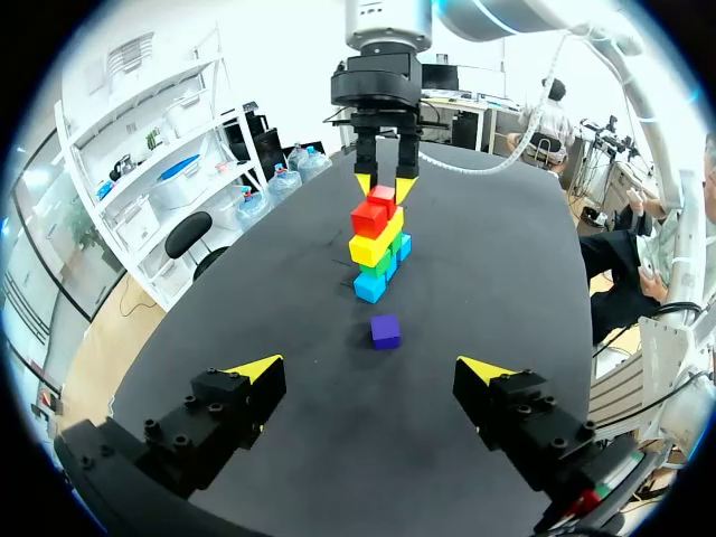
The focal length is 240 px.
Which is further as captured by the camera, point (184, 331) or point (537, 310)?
point (184, 331)

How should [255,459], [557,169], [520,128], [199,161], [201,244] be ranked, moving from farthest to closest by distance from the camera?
[520,128] > [557,169] > [201,244] > [199,161] > [255,459]

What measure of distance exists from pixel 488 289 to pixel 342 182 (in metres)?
0.43

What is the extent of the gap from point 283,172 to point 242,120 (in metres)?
0.52

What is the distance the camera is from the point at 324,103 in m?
2.21

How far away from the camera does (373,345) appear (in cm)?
27.5

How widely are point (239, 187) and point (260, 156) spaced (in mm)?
296

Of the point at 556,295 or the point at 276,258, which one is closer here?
the point at 556,295

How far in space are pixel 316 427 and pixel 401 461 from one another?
97 millimetres

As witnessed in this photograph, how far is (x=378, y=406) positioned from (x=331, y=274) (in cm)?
20.6

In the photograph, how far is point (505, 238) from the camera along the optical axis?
1.229 feet

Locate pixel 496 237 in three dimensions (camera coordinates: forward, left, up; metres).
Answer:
(0.379, -0.231, 0.065)

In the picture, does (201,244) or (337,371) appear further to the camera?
(201,244)

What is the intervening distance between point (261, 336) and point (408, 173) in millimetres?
281

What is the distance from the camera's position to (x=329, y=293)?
335 millimetres

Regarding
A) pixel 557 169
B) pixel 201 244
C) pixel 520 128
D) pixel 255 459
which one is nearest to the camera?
pixel 255 459

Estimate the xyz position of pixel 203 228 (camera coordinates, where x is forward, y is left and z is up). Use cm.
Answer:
(99.3, 86.2, 23.4)

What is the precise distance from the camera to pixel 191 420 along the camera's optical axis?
0.152ft

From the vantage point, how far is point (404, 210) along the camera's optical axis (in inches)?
17.87

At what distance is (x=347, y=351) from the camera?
27.2 cm

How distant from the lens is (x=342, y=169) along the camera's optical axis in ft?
2.06

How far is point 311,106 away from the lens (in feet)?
6.87

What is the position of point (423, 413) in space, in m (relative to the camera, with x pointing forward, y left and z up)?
(0.213, -0.058, -0.148)
